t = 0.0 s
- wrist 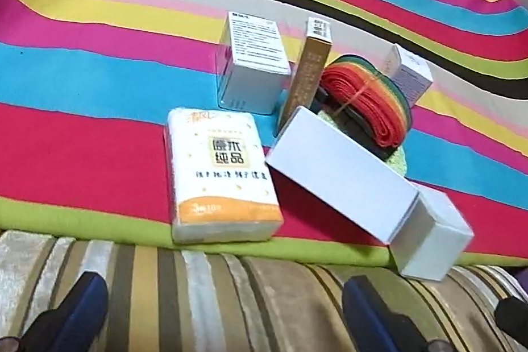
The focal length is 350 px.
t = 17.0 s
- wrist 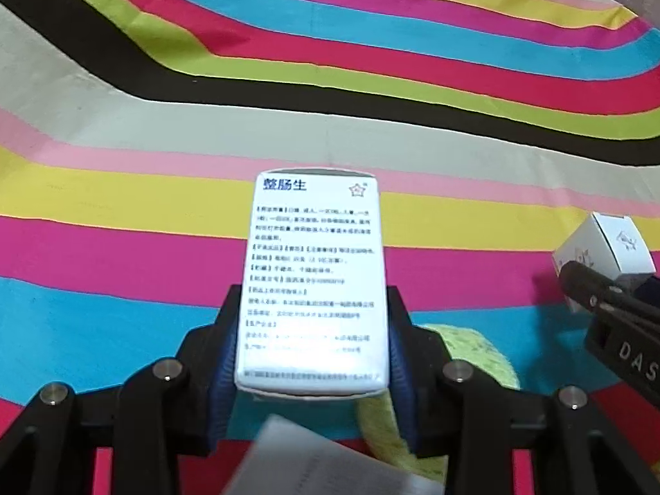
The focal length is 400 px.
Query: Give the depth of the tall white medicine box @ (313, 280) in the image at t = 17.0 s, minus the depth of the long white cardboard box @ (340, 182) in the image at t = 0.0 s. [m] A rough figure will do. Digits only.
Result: -0.07
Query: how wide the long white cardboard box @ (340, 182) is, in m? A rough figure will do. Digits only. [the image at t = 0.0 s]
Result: 0.03
